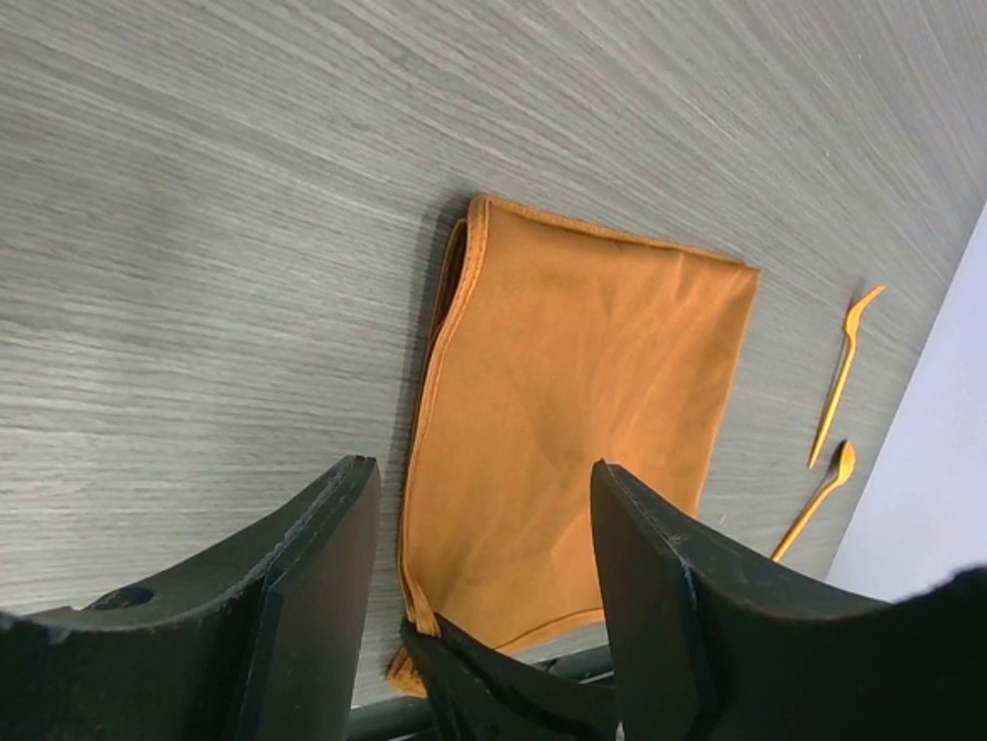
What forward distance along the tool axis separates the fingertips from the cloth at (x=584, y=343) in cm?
15.1
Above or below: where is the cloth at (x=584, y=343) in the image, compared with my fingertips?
above
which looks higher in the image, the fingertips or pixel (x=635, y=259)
pixel (x=635, y=259)
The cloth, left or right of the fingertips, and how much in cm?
4.9 to the right
